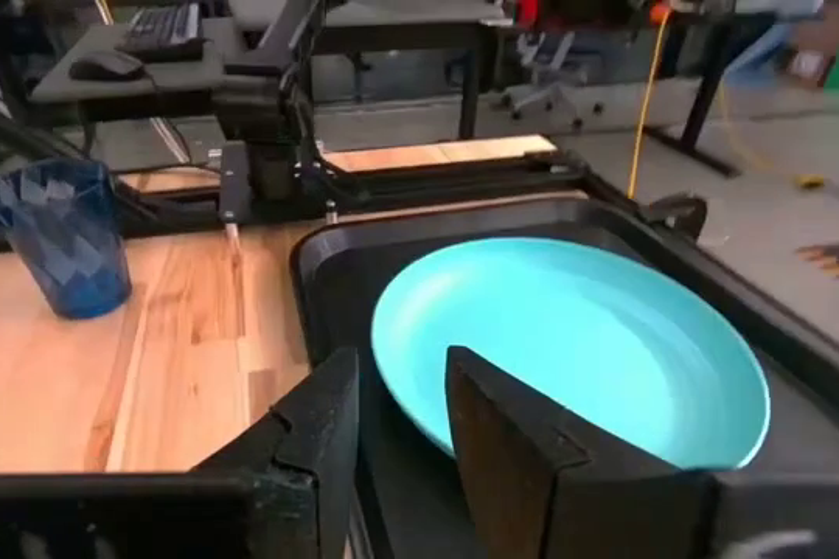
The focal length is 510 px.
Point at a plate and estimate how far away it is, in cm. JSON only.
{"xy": [569, 350], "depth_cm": 38.1}
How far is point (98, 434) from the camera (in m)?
0.328
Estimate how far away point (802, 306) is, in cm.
187.2
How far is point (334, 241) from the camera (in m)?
0.497
